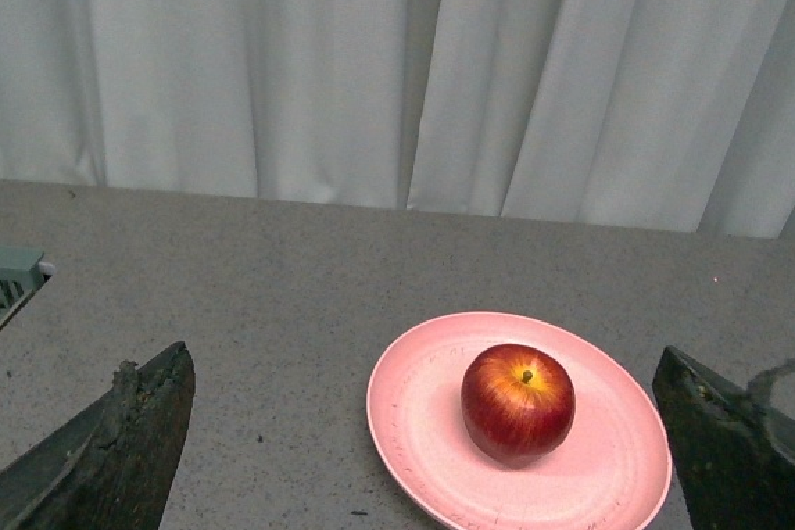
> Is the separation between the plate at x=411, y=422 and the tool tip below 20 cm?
No.
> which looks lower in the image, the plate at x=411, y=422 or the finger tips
The plate at x=411, y=422.
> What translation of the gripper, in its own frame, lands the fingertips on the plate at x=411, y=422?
Right by 2.4 cm, then down by 25.4 cm, then forward by 23.0 cm.
